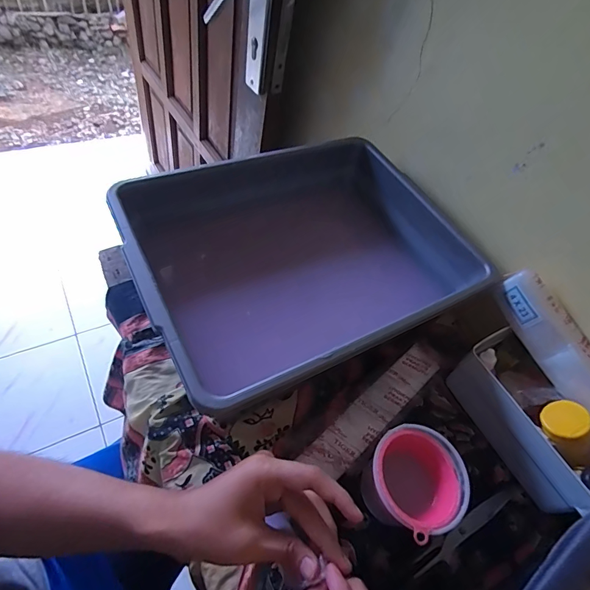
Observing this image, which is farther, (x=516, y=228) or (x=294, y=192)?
(x=294, y=192)

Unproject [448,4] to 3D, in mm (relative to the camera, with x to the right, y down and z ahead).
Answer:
(183, -346, 462)

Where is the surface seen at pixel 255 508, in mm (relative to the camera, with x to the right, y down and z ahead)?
(-28, 151, 275)

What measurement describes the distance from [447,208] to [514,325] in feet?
0.609

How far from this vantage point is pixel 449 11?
46.5cm

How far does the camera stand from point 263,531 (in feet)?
0.896

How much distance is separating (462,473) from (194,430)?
10.58 inches

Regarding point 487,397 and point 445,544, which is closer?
point 445,544

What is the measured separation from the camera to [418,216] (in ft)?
1.795

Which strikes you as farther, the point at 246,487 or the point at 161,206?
the point at 161,206

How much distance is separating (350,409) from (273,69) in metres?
0.544

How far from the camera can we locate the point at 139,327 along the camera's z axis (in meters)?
0.478

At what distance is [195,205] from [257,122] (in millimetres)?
283

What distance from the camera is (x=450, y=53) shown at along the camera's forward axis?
48.1 centimetres

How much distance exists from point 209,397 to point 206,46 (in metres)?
0.770

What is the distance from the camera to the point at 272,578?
355 millimetres

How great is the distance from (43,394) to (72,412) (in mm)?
102

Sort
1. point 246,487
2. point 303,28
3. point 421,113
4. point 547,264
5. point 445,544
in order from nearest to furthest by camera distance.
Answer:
1. point 246,487
2. point 445,544
3. point 547,264
4. point 421,113
5. point 303,28

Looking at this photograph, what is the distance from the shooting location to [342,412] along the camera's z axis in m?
0.452

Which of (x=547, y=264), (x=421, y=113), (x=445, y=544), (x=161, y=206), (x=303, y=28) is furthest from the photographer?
(x=303, y=28)

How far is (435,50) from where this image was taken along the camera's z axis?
497mm

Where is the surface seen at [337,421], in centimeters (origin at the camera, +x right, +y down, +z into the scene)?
(4.8, 14.5, 44.3)

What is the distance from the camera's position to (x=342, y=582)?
0.830ft
